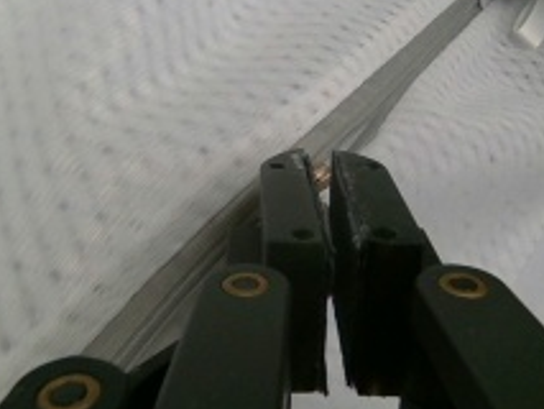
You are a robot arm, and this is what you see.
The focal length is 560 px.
- is the point at [540, 16] closer than 0.1 m to the camera
Reply YES or NO.
- NO.
- Depth of the point at [325, 402] from the viewer? No need to be exact. Tell me briefly.
- Roughly 0.15 m.
- What's the camera's distance to the point at [353, 121]? No need to be exact. Answer in a sentence.
- I'd say 0.17 m.
- In terms of distance to the camera, which is greater: the point at [174, 198] or the point at [494, 31]? Tell me briefly.
- Farther: the point at [494, 31]
- Work out which of the point at [8, 233] and the point at [233, 54] is closer to the camera. Tell me briefly.
- Should be the point at [8, 233].
- How far are the point at [233, 54] and the point at [8, 233] from each other? No need to be exact. Tell me briefly.
- ~0.08 m
- Estimate, in the real 3D scene, the distance from the point at [540, 16] to the point at [353, 121]. No need to be exact. Answer in a sentence.
- I get 0.10 m.
